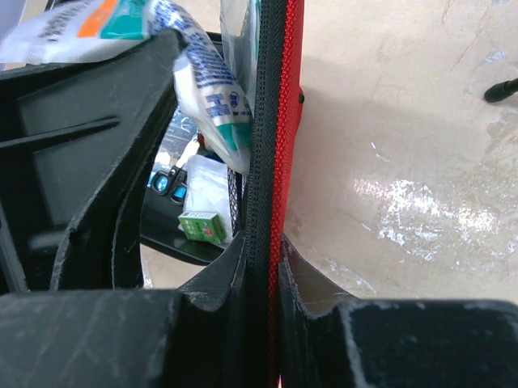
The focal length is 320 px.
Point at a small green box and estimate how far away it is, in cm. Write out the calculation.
Location: (202, 226)
Edges: (201, 240), (203, 212)
Apparent span = sqrt((203 - 201)^2 + (240 - 212)^2) = 28 px
True span: about 3.6 cm
Distance from the camera = focal length * true span / apparent span = 320 * 3.6 / 28 = 41.1 cm
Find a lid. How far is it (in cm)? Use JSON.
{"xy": [286, 113], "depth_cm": 10.3}
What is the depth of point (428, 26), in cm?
37.5
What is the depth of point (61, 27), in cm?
10.4
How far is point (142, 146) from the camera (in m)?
0.117
